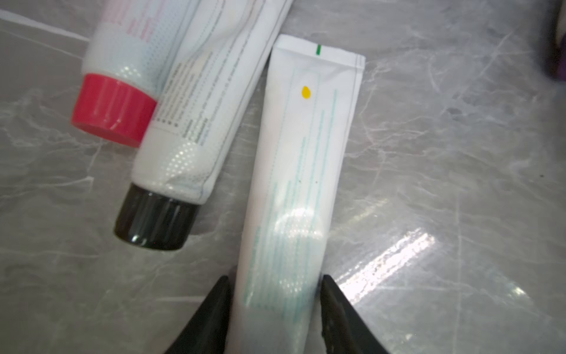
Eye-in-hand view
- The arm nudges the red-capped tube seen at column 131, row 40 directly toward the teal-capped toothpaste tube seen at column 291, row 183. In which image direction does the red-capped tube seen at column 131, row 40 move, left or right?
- right
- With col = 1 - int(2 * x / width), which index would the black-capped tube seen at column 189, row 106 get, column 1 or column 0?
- column 1
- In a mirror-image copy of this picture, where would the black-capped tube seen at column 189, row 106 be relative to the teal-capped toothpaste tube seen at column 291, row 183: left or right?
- right
